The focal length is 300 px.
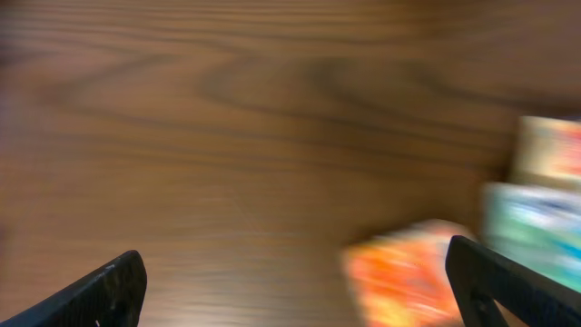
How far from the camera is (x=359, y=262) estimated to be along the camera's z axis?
0.214 meters

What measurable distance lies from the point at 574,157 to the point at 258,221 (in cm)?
24.0

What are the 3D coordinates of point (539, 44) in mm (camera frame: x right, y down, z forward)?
(211, -99, 244)

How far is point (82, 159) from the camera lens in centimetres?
25.1

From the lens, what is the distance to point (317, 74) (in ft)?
0.824

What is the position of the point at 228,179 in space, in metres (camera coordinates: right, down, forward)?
(-0.048, 0.014, 0.237)

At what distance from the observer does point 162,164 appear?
244 millimetres

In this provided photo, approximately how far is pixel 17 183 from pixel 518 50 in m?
0.442

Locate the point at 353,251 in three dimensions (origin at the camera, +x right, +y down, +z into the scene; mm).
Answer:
(49, 66, 219)

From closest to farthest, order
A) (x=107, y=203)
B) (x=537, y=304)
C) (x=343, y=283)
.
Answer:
(x=537, y=304), (x=343, y=283), (x=107, y=203)

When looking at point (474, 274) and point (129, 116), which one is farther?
point (129, 116)

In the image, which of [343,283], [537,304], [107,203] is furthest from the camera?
[107,203]

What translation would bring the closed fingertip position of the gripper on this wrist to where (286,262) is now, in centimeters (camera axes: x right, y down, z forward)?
(-0.1, 4.1, 12.6)

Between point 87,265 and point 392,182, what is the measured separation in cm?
25.1

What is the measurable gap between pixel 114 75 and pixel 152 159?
89 mm

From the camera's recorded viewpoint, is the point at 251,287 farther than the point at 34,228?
No

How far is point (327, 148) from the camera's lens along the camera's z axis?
9.40 inches

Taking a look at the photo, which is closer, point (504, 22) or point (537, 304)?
point (537, 304)

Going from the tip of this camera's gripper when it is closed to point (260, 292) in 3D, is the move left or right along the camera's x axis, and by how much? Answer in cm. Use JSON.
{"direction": "left", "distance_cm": 2.1}

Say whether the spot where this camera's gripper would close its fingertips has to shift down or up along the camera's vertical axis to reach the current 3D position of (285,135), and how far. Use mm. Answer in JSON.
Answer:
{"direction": "up", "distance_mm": 56}

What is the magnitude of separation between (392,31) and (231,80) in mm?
147

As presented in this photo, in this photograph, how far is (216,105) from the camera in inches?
9.90

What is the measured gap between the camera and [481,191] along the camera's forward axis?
224 millimetres

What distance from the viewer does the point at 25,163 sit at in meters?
0.255

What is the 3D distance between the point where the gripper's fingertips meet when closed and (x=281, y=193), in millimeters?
138

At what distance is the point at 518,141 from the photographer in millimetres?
230

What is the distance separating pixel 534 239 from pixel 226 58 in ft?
0.915
